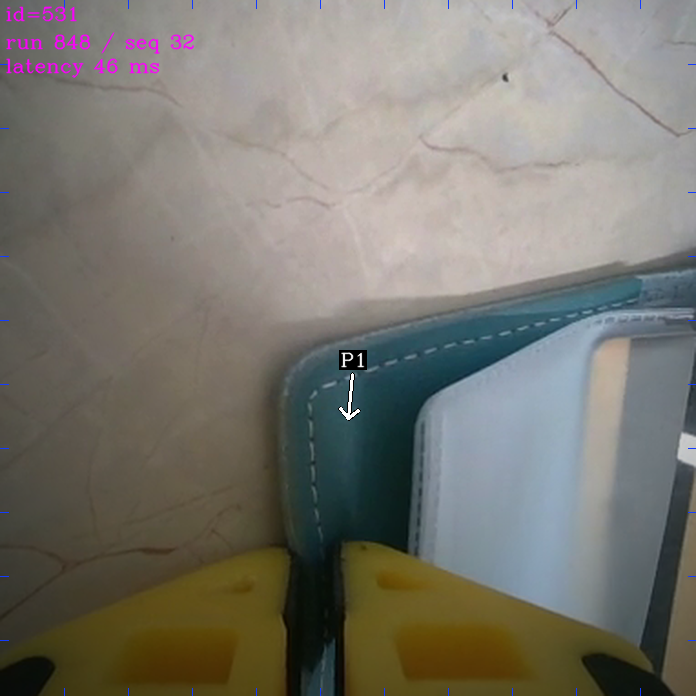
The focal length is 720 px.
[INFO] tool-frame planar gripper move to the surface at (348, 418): 4 mm right / 23 mm up
